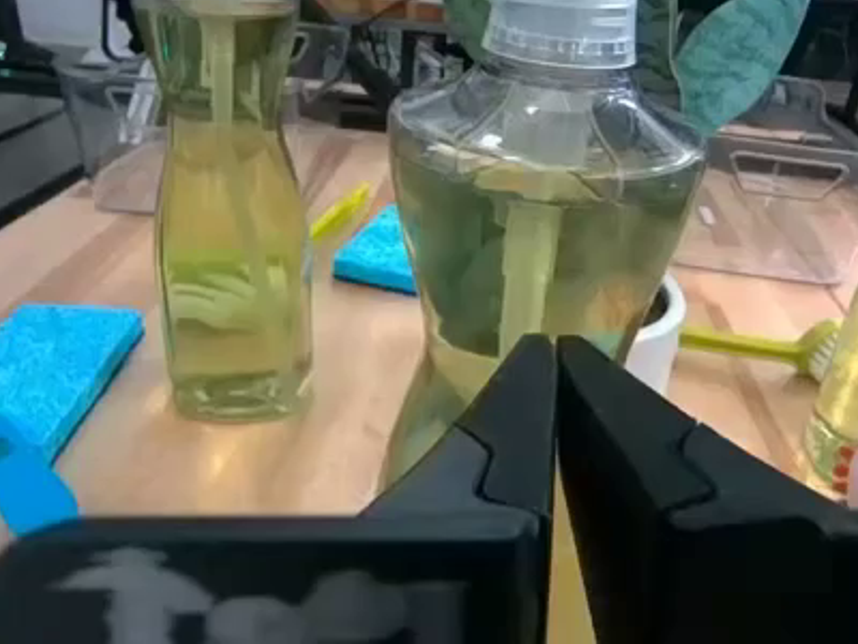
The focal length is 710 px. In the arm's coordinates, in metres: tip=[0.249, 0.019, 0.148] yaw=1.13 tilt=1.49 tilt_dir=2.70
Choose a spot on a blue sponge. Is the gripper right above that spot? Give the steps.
Blue sponge: at (370, 258)
Spot straight below the gripper: below the image
Gap right in the image: about -0.088 m
Gap up in the image: about 0.320 m
Image right, in the arm's axes = (cos(yaw), sin(yaw)) = (cos(1.13), sin(1.13)) = (0.427, 0.904)
Image up, in the arm's axes = (-sin(yaw), cos(yaw)) = (-0.904, 0.427)
Move = gap right * image right + gap up * image up = -0.088 * (0.427, 0.904) + 0.320 * (-0.904, 0.427) = (-0.327, 0.057) m
New position = tip + move = (0.249, 0.019) + (-0.327, 0.057) = (-0.078, 0.076) m
Distance to move = sqrt((-0.327)^2 + 0.057^2) = 0.332 m
Lined up (within 0.02 m)? 0.332 >= 0.02, so no
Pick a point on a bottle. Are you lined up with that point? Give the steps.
Bottle: at (213, 1)
Spot straight below the gripper: below the image
Gap right in the image: about -0.120 m
Gap up in the image: about 0.184 m
Image right, in the arm's axes = (cos(yaw), sin(yaw)) = (cos(1.13), sin(1.13)) = (0.427, 0.904)
Image up, in the arm's axes = (-sin(yaw), cos(yaw)) = (-0.904, 0.427)
Move = gap right * image right + gap up * image up = -0.120 * (0.427, 0.904) + 0.184 * (-0.904, 0.427) = (-0.218, -0.030) m
New position = tip + move = (0.249, 0.019) + (-0.218, -0.030) = (0.031, -0.011) m
Distance to move = sqrt((-0.218)^2 + (-0.030)^2) = 0.220 m
Lined up (within 0.02 m)? 0.220 >= 0.02, so no
